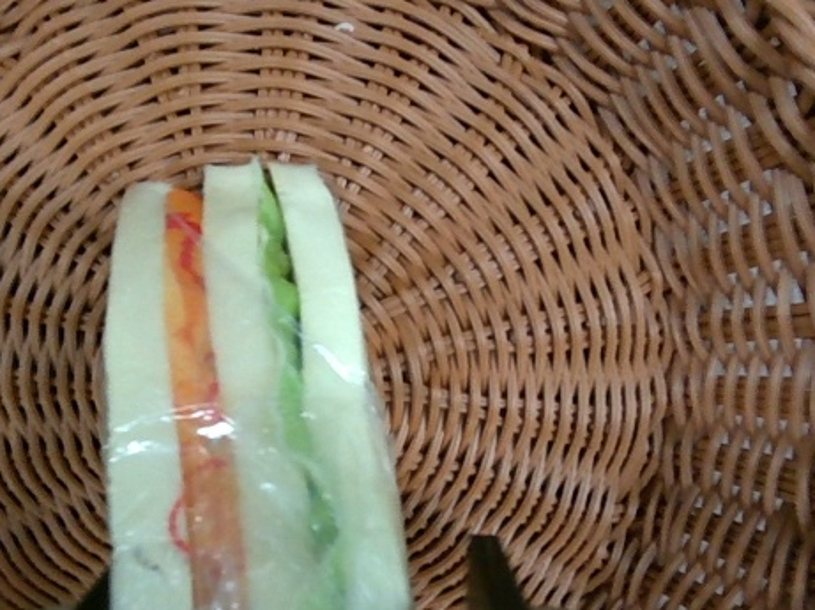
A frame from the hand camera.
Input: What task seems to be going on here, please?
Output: A gripper seems to be picking up a wrapped sandwich from a wicker basket or placing it there.
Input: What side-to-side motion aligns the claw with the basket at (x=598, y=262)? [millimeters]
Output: 72 mm right to line up with the basket at (x=598, y=262).
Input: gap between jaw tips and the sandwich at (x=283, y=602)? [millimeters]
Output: Roughly 55 mm.
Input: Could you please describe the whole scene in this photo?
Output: A sandwich in clear plastic wrap, with three pale slices of bread and orange and green fillings, is seen close up against a brown woven basket. Dark tips, probably those of a gripper, show at the bottom edge of the photo.
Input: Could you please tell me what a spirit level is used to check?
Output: A spirit level is used to check whether a surface is perfectly horizontal or vertical.
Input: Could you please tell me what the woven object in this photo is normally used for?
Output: It is normally used for holding or carrying items.
